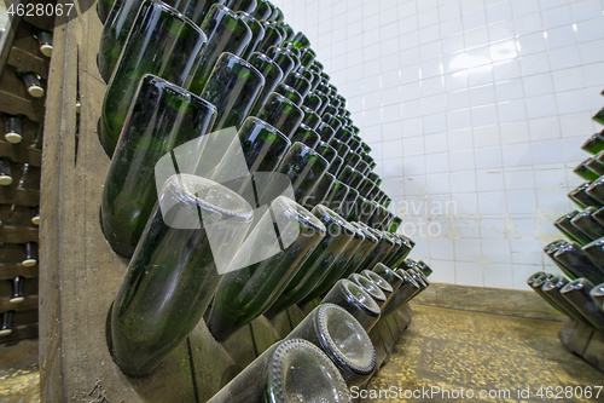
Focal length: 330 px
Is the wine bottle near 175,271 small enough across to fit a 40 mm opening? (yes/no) No
